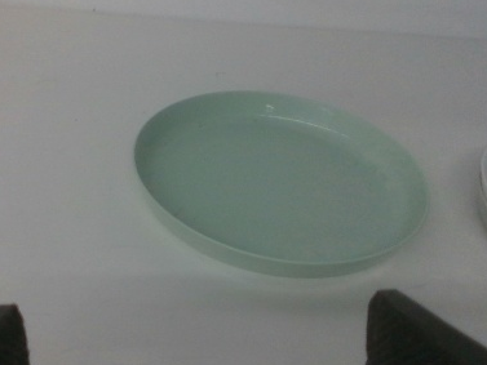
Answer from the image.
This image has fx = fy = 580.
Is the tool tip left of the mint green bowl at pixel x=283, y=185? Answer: yes
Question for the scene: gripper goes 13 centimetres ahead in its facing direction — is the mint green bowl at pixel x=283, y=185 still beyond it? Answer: yes
